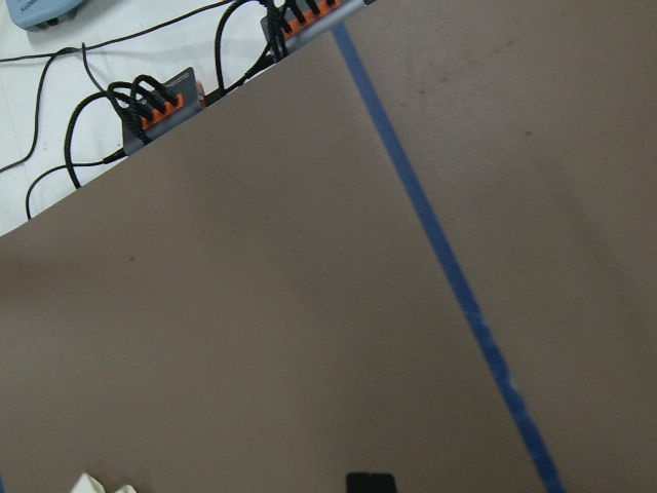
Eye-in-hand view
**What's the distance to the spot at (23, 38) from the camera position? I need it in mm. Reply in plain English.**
The distance between the lens and the spot at (23, 38) is 585 millimeters.

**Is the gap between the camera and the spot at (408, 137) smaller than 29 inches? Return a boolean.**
True

